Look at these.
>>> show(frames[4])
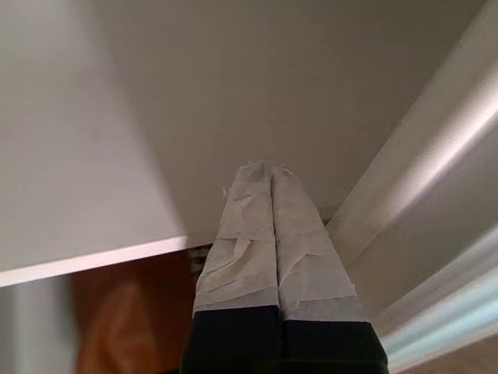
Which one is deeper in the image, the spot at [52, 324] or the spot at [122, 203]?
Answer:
The spot at [52, 324] is the more distant one.
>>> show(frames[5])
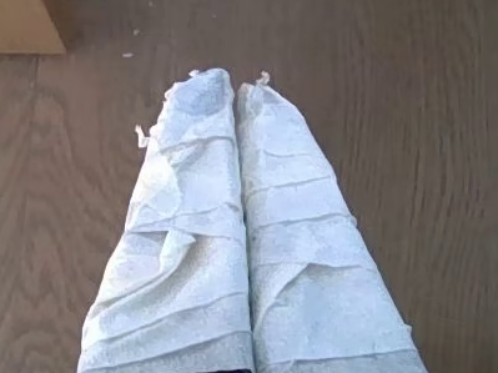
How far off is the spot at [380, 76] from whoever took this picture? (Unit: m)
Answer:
I'd say 0.718 metres.
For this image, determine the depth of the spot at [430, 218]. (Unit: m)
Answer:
The depth is 0.704 metres.
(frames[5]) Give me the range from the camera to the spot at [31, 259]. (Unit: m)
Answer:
Estimated at 0.660 metres.
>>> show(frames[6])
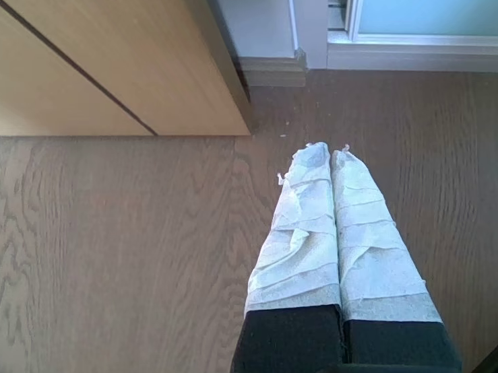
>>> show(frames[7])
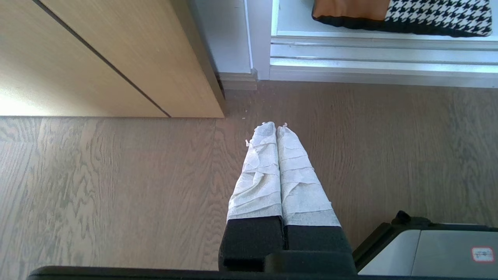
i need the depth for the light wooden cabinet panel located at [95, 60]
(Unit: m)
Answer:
0.411 metres, roughly.
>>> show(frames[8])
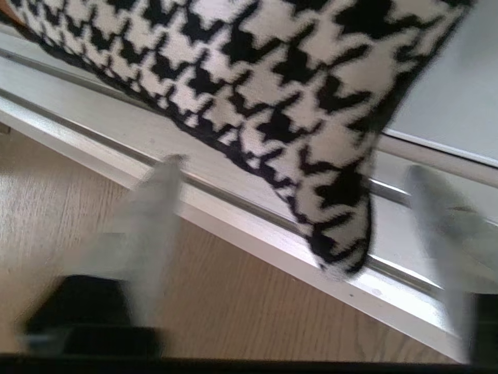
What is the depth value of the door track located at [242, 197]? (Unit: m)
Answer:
It's 0.224 metres away.
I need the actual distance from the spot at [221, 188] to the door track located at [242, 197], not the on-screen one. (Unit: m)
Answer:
Looks like 0.018 metres.
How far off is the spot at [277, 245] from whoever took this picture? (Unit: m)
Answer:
Its depth is about 0.216 metres.
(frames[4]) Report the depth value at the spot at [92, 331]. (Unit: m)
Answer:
Approximately 0.610 metres.
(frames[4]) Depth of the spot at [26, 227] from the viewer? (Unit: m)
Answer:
I'd say 0.225 metres.
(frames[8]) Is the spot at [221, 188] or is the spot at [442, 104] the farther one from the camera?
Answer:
That's the spot at [221, 188].
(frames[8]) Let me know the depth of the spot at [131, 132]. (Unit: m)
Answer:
Depth: 0.270 metres.
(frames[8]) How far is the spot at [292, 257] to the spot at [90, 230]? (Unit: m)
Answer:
Close to 0.285 metres.
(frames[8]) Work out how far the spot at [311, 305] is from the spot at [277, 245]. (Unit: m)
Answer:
My estimate is 0.088 metres.
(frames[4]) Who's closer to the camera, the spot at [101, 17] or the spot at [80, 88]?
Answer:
The spot at [80, 88] is the nearer one.
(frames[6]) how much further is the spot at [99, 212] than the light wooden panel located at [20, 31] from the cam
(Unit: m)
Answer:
The gap is 0.298 metres.
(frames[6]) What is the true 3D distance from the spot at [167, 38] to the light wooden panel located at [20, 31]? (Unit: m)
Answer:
It's about 0.134 metres.
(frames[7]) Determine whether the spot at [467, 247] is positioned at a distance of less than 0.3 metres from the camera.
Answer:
No
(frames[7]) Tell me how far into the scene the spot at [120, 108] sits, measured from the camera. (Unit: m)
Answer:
It's 0.627 metres away.
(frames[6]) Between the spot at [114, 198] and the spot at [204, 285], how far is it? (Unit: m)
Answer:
approx 0.201 metres
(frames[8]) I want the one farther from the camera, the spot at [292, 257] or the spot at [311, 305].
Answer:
It would be the spot at [311, 305].
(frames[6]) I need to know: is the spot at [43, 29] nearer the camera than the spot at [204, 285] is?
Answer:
Yes
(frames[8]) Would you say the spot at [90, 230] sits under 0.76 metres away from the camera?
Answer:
Yes
